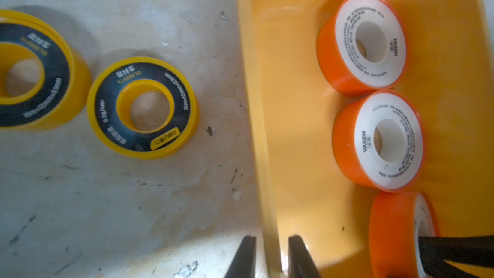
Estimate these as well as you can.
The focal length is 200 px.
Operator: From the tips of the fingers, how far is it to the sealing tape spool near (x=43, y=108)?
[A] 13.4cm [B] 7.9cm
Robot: A
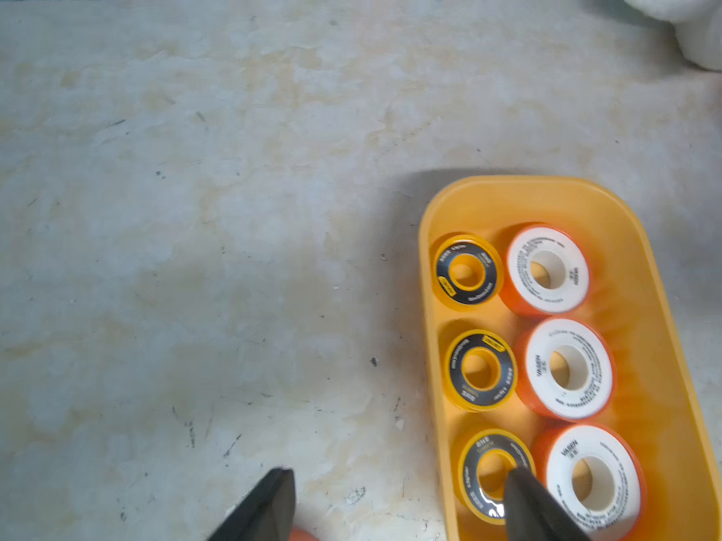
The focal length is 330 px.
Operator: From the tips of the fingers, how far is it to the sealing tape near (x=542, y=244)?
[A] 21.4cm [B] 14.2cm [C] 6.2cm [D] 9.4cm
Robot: A
